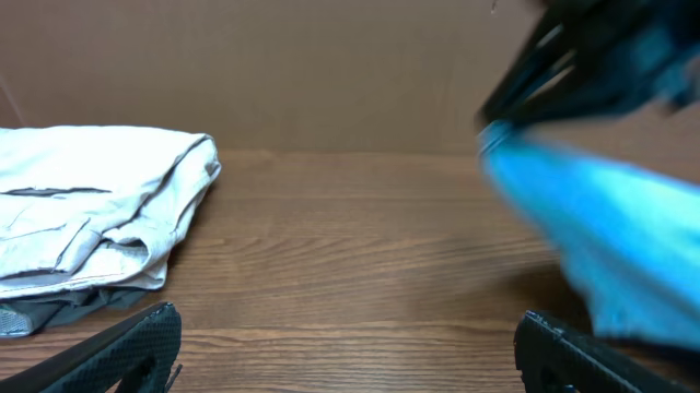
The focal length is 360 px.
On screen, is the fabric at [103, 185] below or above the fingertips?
The fabric at [103, 185] appears above the fingertips in the image.
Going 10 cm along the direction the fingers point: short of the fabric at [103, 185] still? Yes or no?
yes
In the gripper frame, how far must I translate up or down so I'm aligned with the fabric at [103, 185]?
Shift 7.1 cm down.
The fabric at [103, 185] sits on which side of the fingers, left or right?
The fabric at [103, 185]? left.
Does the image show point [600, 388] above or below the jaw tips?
Point [600, 388] appears below the jaw tips in the image.
